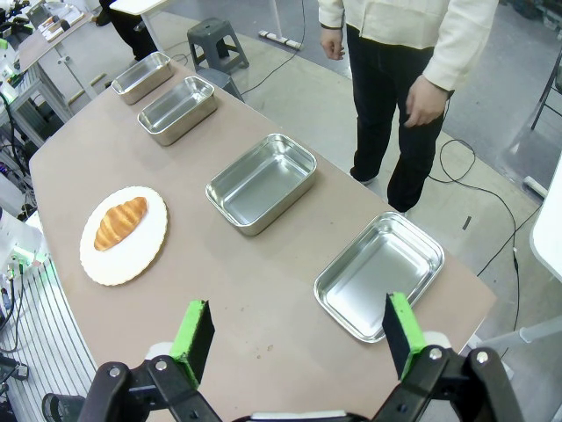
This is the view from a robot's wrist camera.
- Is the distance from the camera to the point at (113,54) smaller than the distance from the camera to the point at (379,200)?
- no
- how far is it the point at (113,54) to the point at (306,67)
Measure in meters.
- Estimated: 2.24 metres.
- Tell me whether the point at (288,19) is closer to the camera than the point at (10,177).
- no
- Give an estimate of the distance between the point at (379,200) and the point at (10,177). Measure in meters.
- About 2.67 metres.
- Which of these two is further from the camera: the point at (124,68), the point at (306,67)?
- The point at (124,68), I'd say.
